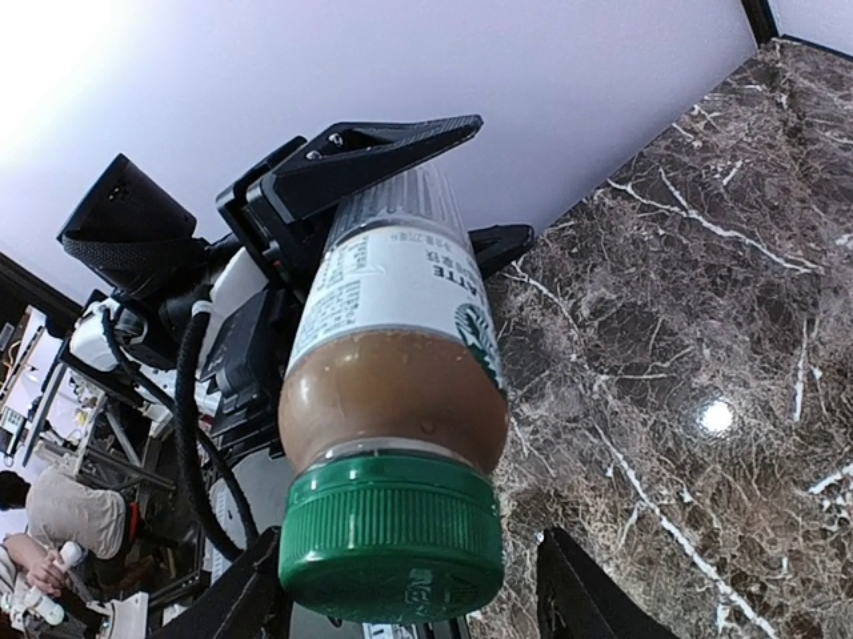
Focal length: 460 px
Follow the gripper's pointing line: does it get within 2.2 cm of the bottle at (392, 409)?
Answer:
No.
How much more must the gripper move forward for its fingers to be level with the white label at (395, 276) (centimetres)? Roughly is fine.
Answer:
~4 cm.
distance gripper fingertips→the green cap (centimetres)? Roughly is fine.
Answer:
~4 cm.
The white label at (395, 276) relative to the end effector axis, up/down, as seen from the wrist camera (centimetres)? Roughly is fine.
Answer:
Up 5 cm.
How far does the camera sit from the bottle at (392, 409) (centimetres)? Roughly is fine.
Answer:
~8 cm.
